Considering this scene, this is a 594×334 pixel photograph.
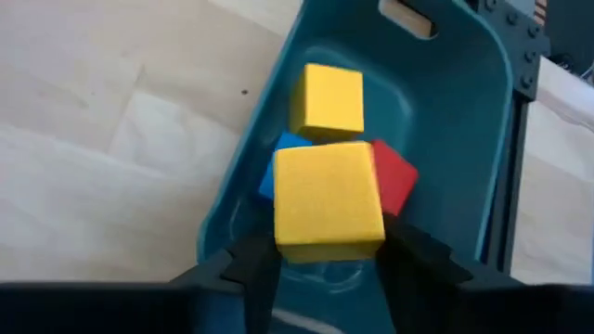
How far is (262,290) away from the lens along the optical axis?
75 mm

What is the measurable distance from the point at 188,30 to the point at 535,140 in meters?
0.256

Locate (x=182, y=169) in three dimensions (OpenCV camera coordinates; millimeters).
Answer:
(-56, 1, 144)

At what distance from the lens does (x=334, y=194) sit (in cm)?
8.8

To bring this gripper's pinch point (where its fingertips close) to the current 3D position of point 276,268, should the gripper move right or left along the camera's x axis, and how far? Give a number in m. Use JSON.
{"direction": "left", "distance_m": 0.018}

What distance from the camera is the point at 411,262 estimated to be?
74 millimetres

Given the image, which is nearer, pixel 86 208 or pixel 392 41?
pixel 86 208

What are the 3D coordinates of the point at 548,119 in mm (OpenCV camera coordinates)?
(200, -39, 239)

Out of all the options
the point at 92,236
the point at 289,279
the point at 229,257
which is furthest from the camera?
the point at 289,279

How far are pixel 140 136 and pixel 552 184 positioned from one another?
286 millimetres

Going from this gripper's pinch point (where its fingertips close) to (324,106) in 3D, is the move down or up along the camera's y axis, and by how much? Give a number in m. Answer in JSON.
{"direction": "up", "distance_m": 0.047}

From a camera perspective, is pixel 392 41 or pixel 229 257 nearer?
pixel 229 257

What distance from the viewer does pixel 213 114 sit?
15.3 centimetres

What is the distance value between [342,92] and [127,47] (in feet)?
0.347

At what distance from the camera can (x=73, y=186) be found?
129 millimetres

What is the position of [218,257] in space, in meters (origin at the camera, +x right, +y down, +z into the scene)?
(-0.019, 0.021, 0.070)

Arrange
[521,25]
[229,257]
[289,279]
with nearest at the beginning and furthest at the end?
[229,257]
[289,279]
[521,25]

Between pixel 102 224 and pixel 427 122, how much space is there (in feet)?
0.568

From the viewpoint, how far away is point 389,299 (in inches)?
3.52

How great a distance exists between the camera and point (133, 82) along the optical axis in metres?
0.142

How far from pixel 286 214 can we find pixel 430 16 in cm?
12.3

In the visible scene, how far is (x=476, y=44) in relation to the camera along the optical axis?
145mm

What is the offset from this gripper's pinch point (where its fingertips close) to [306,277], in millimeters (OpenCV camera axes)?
(-7, 38, 44)

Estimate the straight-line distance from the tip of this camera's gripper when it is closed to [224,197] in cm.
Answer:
3.9

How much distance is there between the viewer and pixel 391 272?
0.086 metres

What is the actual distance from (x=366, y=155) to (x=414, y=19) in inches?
4.20

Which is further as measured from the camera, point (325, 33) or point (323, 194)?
point (325, 33)
